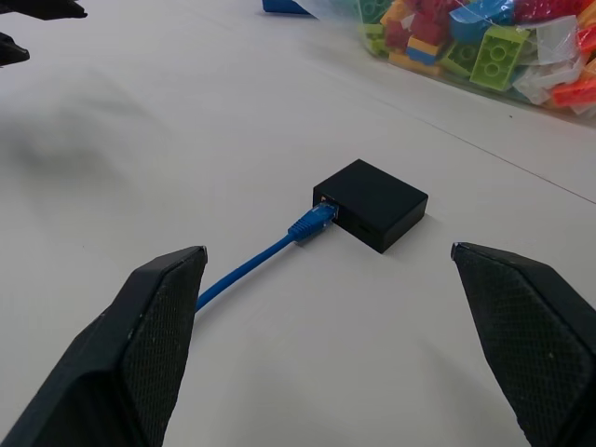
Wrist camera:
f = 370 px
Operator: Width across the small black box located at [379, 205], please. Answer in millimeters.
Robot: Maybe 57mm.
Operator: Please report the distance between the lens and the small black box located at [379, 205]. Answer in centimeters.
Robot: Depth: 21.3cm.
